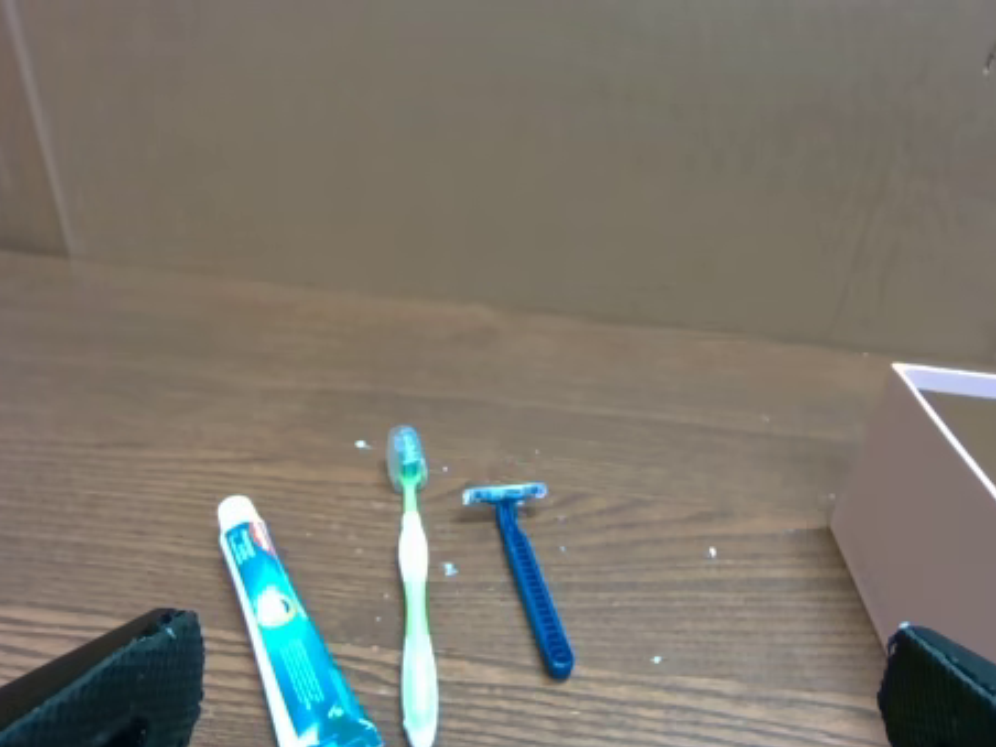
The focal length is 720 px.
Q1. Which way, and how far, should the hand shift sideways to be centered on the blue razor at column 503, row 496, in m? Reply in plain English.
A1. Probably 0.017 meters left.

Q2. How far ahead of the fingertips, along the approach axis, is the blue razor at column 503, row 496, in m? Reply in plain English.
A2. 0.241 meters in the pointing direction.

